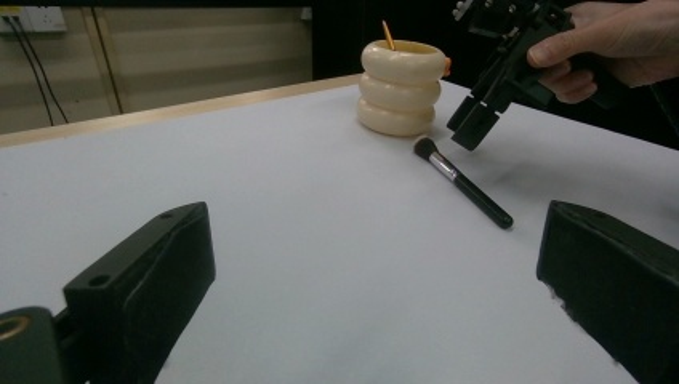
(1) Please state how far the cup near [399, 85] has to travel left/right, up/down and forward/back, in directions relative to the camera, to get to the black-handled makeup brush near [425, 148].
Solution: right by 26 millimeters, down by 73 millimeters, back by 12 millimeters
(2) In the robot's view, is the cup wider than 200 millimeters? (yes/no)
Solution: no
